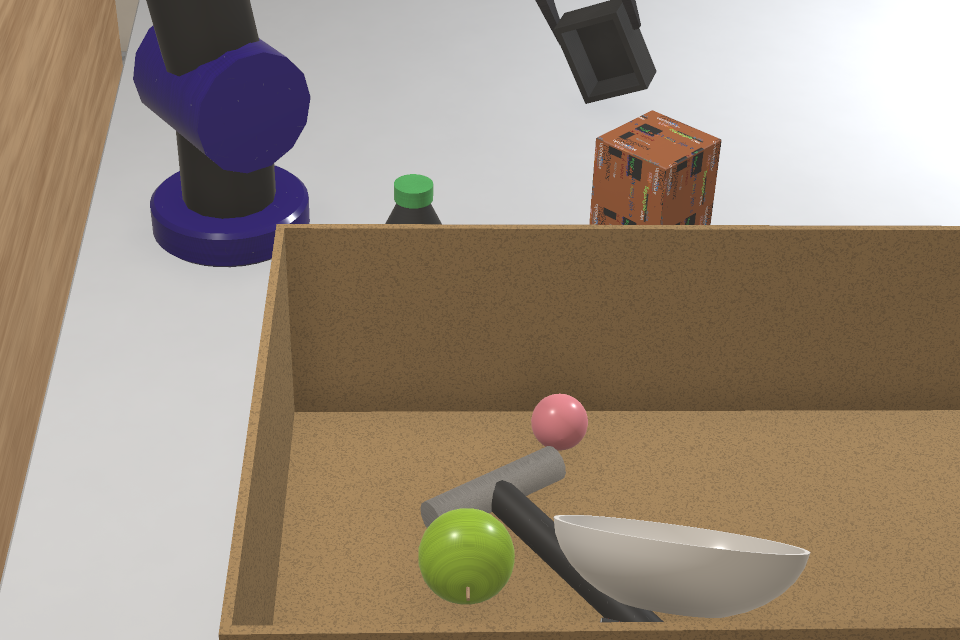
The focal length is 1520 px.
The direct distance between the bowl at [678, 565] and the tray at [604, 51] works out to 84.7 cm.
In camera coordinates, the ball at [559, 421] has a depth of 112.3 cm.
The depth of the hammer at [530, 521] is 104.9 cm.
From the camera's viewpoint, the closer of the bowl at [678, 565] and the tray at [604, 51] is the bowl.
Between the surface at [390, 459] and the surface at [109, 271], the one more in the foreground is the surface at [390, 459].
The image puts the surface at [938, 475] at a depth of 113.8 cm.
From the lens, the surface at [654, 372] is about 117.2 cm away.
